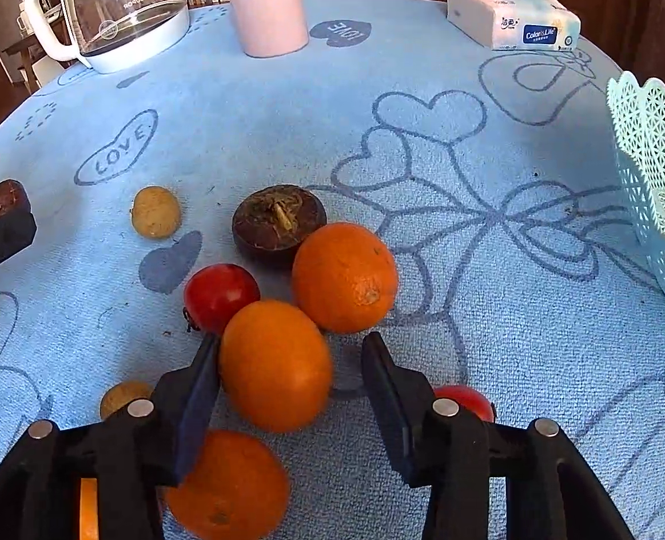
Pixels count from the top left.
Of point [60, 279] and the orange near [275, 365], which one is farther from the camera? point [60, 279]
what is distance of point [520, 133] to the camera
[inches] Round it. 8
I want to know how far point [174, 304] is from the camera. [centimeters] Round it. 15
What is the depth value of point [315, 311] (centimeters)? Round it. 12
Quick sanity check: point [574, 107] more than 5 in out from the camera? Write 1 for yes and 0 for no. 1
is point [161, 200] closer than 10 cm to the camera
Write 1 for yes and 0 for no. 0
